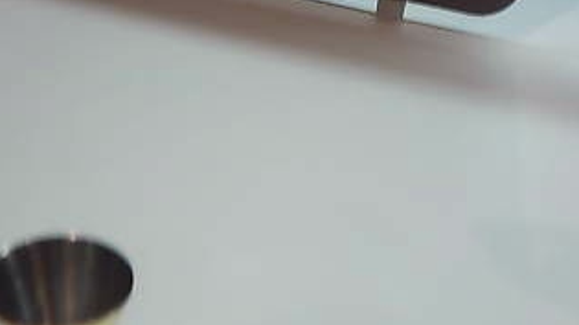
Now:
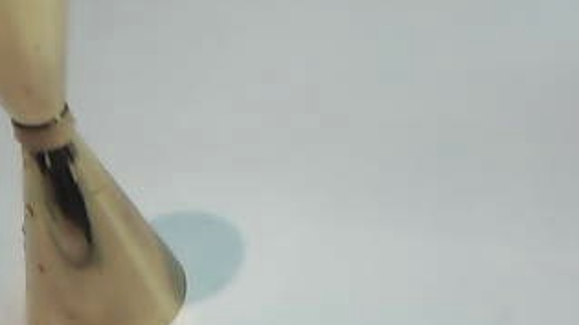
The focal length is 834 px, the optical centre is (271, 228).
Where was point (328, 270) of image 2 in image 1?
out of view
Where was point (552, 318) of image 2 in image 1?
out of view
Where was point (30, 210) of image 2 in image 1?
out of view
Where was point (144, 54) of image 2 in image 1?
[140, 265]
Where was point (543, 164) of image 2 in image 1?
out of view
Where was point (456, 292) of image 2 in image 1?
out of view
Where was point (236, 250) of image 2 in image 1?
out of view
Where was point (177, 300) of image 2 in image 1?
out of view
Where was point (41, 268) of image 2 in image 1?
out of view
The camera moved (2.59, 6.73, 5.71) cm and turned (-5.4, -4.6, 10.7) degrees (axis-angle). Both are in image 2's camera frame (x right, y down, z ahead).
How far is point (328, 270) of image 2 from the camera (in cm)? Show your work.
In image 1: out of view, so can't triangulate
Depth by eye ≈ 26.8 cm
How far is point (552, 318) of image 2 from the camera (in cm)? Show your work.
In image 1: out of view, so can't triangulate
Depth by eye ≈ 24.3 cm
